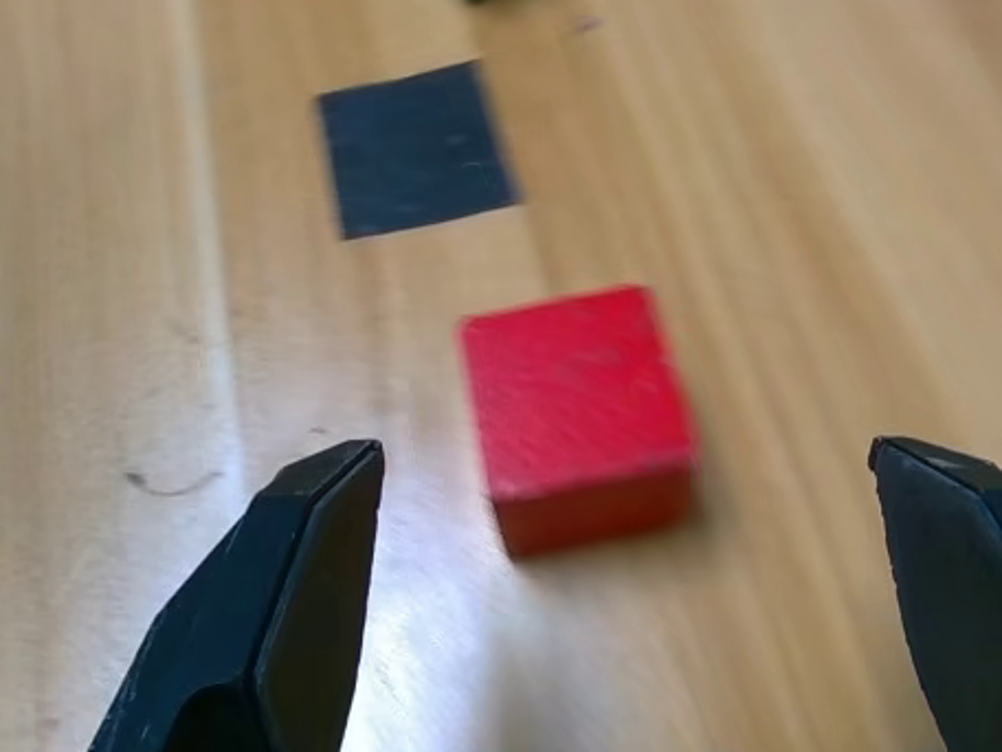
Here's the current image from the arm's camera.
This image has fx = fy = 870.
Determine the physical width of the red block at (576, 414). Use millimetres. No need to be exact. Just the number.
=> 40
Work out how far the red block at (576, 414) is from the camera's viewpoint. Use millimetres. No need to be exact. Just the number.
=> 160
